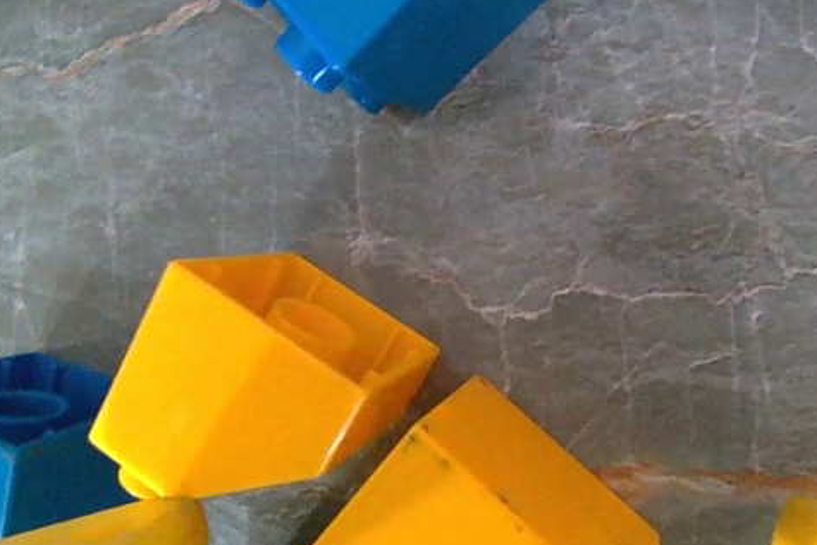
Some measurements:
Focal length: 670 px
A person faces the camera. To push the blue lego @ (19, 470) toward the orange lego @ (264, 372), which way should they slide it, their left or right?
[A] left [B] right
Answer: [A]
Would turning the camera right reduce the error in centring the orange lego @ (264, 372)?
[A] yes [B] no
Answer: [B]
